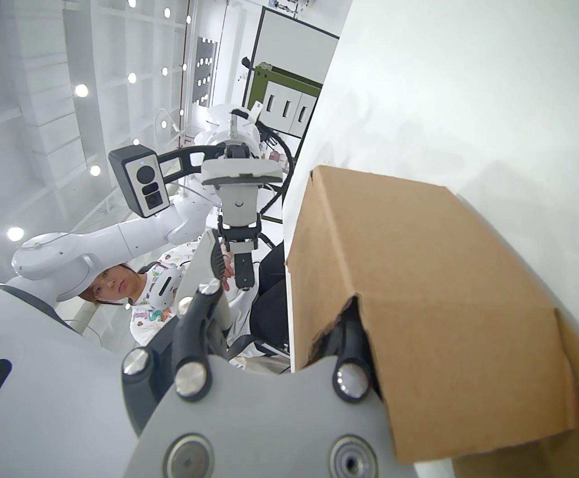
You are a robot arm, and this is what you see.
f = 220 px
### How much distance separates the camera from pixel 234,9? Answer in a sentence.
Its depth is about 183.6 in.

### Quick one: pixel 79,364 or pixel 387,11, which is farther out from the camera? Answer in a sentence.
Pixel 79,364 is further.

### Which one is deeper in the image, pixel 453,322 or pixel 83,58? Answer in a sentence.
Pixel 83,58 sits farther back.

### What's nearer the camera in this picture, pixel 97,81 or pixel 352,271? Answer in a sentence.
That would be pixel 352,271.

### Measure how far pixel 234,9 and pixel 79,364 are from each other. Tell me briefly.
Looks like 269.9 in.

